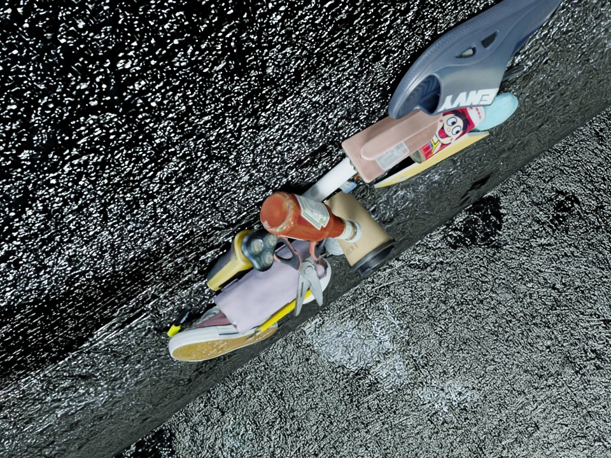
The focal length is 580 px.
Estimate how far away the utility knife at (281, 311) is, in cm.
111.4
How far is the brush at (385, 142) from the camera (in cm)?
78.5
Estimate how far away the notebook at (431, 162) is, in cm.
112.5
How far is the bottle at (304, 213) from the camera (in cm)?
84.1
